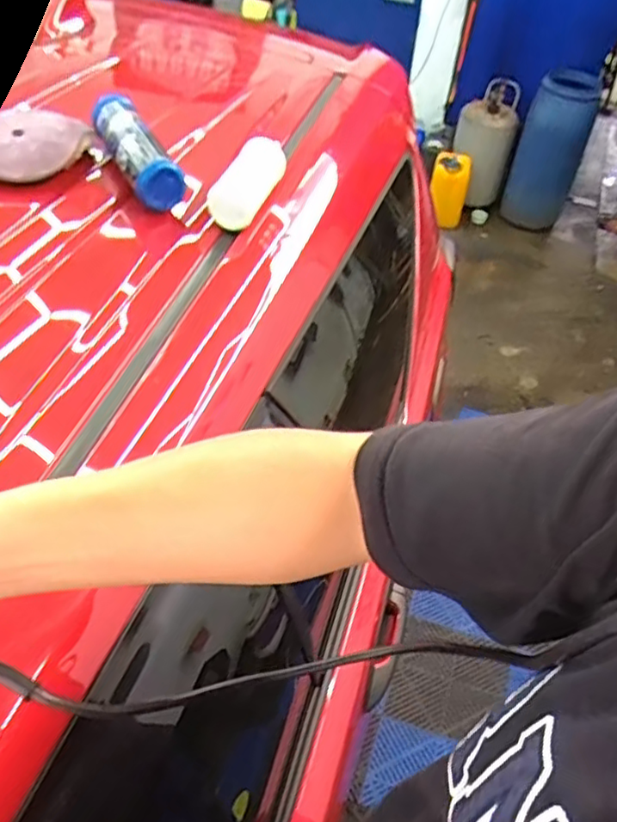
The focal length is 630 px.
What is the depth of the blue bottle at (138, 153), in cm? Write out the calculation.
Edges: (98, 99), (175, 205)
Physical span ≈ 17.0 cm
Span in the image = sqrt((175 - 98)^2 + (205 - 99)^2) = 131 px
Depth = focal length * physical span / span in the image = 630 * 17.0 / 131 = 81.8 cm
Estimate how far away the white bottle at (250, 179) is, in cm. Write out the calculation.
Edges: (276, 140), (217, 226)
Physical span ≈ 13.6 cm
Span in the image = sqrt((276 - 217)^2 + (226 - 140)^2) = 104 px
Depth = focal length * physical span / span in the image = 630 * 13.6 / 104 = 82.4 cm
